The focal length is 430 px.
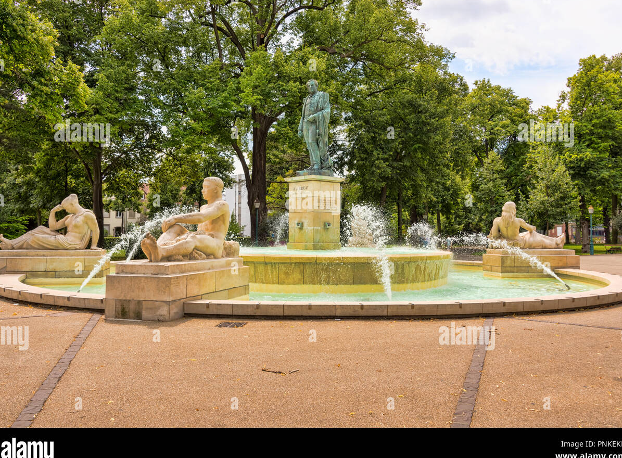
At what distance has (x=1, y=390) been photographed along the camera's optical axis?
3.72 meters

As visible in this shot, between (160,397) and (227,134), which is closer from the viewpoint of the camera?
(160,397)

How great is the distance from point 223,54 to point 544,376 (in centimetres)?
2654

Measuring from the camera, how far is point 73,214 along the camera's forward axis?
1276cm

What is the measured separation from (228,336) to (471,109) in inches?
1506

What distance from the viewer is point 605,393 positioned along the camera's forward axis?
3.68m

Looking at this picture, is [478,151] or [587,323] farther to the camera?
[478,151]

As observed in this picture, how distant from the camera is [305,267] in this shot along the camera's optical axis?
9.39 metres

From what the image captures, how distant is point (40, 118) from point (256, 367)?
22.5 metres

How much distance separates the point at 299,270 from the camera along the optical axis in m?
9.44

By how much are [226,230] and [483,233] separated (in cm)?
3156

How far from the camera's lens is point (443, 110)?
2806cm

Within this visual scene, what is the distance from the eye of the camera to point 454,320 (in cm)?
665

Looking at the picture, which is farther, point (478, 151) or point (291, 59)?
point (478, 151)

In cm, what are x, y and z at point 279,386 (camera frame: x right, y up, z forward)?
(-28, -138, 381)

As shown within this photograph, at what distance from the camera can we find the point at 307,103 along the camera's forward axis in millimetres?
13715

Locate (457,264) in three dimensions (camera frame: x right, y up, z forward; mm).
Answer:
(5730, -1370, 16888)

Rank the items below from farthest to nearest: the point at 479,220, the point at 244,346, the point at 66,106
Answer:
the point at 479,220 → the point at 66,106 → the point at 244,346

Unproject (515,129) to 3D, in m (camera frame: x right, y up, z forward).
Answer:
(18.03, 8.81, 38.10)

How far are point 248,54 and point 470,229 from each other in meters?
26.6

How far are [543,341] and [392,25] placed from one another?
23.3 meters

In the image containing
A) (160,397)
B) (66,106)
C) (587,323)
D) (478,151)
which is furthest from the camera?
(478,151)

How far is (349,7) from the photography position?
25168 millimetres
